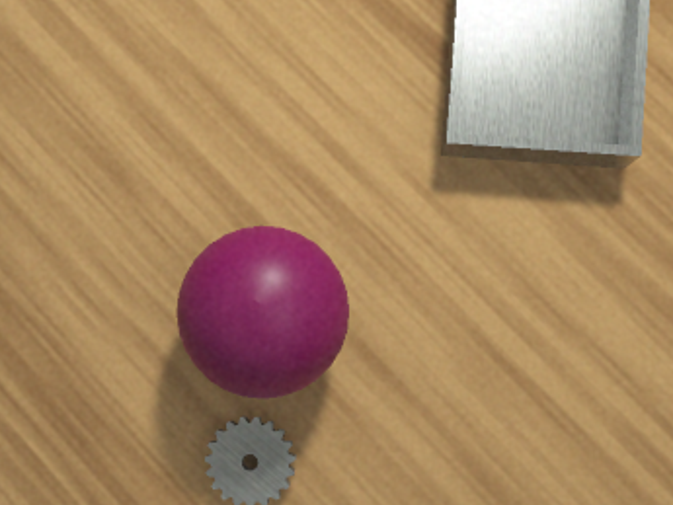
**Question:** Find the real distance, not the image one, between the ball at (262, 312) and the tray at (549, 28). Use centimeters.
**Answer:** 15.4cm

**Question:** How much distance separates the camera from the point at (94, 90) (centimeters)?
**Answer:** 33.0cm

**Question:** Depth to the tray at (549, 28), please. Use centimeters.
**Answer:** 32.8cm

**Question:** Which one is more in the foreground, the gear at (244, 476) or the ball at (262, 312)?
**Answer:** The ball

**Question:** Tell me the distance from the camera to the point at (615, 149). Use centimeters.
**Answer:** 30.6cm

**Question:** From where this photo was taken, how far away is the point at (149, 474) (centimeters)?
**Answer:** 31.0cm

**Question:** What is the depth value of the point at (554, 110) (centimeters)?
**Answer:** 32.4cm

**Question:** From the camera, how far is the point at (75, 305) (centimeters)?
**Answer:** 31.9cm

